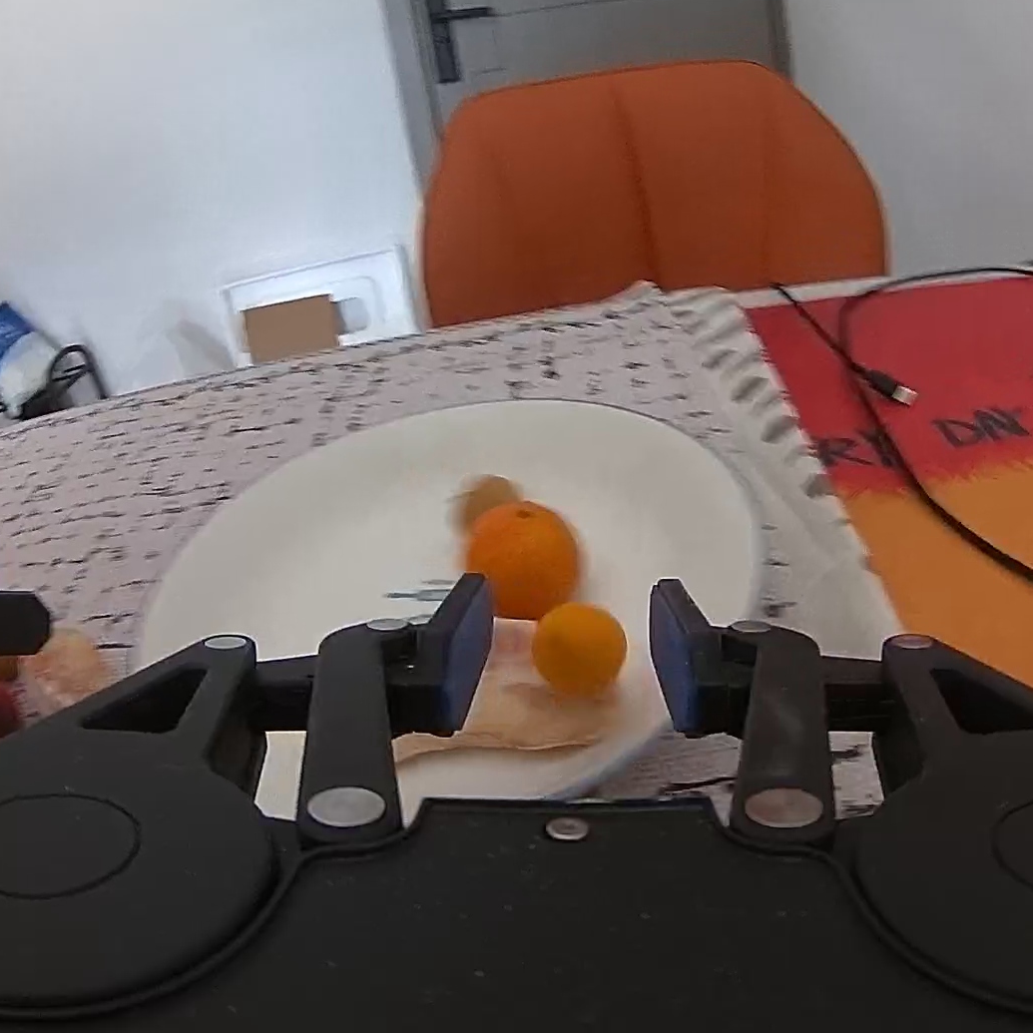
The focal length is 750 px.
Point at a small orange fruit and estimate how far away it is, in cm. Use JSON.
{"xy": [582, 645], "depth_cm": 18.4}
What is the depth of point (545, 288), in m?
0.721
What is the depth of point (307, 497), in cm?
28.9
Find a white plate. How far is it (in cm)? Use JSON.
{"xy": [348, 537], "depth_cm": 28.6}
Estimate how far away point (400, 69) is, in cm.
149.2
